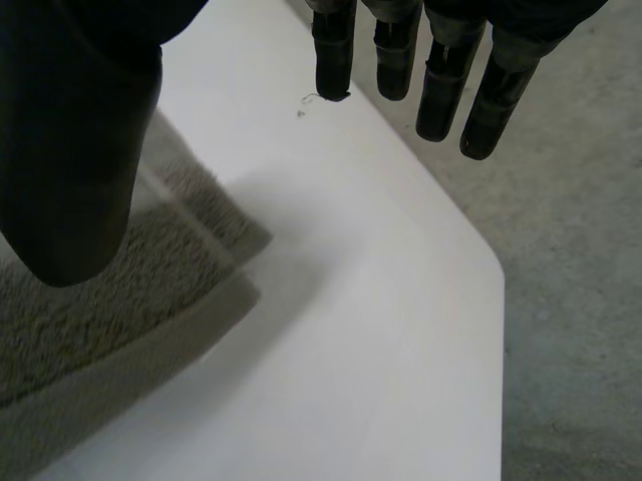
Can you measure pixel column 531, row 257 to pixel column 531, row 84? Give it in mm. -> 243 millimetres.
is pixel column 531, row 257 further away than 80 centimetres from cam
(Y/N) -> N.
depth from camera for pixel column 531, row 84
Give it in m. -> 0.495 metres.
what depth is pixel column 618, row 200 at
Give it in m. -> 0.507 metres.
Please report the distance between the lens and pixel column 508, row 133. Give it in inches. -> 20.8 inches.
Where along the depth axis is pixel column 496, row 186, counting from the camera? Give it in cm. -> 56.1 centimetres.
